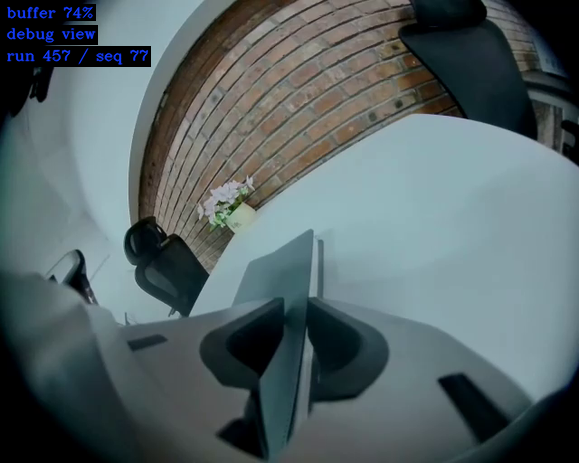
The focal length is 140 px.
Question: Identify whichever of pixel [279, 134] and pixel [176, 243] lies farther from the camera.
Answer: Pixel [176, 243].

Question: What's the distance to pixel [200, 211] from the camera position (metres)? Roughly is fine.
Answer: 0.47 meters.

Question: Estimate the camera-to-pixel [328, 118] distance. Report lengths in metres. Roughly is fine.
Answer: 0.37 meters.

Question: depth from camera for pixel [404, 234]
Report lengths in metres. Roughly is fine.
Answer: 0.12 meters.

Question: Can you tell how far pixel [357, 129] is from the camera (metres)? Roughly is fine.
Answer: 0.38 meters.

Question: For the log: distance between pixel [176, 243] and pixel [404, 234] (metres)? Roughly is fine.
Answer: 1.01 meters.

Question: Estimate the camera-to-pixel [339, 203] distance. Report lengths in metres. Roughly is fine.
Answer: 0.23 meters.

